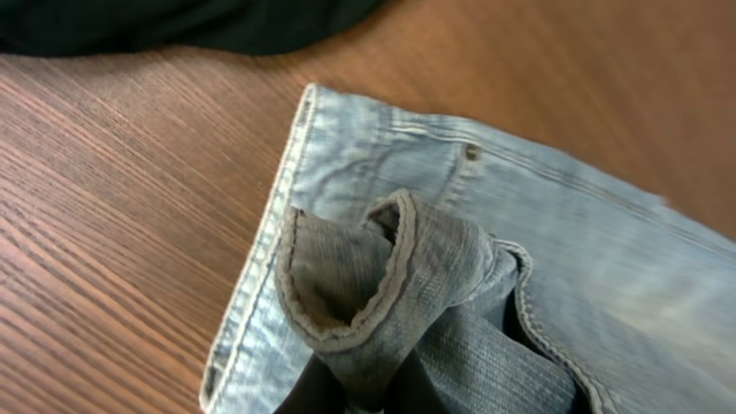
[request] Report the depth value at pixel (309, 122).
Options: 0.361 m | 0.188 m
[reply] 0.188 m
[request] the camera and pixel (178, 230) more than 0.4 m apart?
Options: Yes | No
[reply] No
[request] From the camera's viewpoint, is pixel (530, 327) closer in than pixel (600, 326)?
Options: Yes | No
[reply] Yes
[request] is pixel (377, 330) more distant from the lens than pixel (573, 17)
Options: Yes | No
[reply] No
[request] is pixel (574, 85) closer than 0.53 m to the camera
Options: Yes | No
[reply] Yes
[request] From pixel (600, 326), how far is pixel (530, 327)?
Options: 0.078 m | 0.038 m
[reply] 0.078 m
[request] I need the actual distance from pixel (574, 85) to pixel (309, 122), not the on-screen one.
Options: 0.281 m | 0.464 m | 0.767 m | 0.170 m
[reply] 0.170 m
